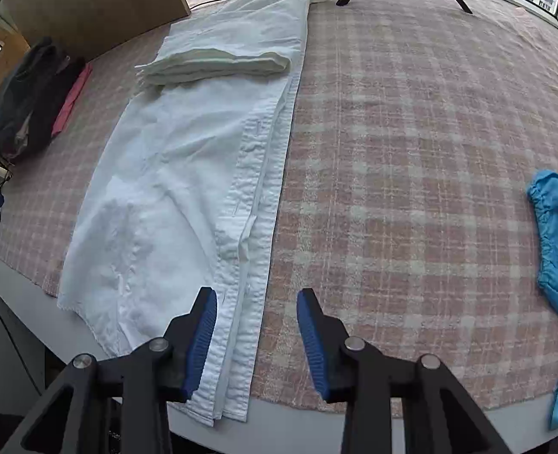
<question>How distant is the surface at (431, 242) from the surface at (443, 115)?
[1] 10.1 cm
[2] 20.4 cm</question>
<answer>[1]</answer>
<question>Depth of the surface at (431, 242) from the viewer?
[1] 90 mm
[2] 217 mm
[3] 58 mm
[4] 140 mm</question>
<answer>[4]</answer>
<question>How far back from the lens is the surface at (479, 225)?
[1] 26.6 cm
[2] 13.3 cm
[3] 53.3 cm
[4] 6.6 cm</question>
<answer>[2]</answer>
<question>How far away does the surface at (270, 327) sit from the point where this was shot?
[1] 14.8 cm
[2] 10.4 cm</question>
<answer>[1]</answer>
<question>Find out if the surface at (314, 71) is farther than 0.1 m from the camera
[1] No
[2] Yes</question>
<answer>[2]</answer>
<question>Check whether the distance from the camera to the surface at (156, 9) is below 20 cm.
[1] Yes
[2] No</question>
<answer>[2]</answer>
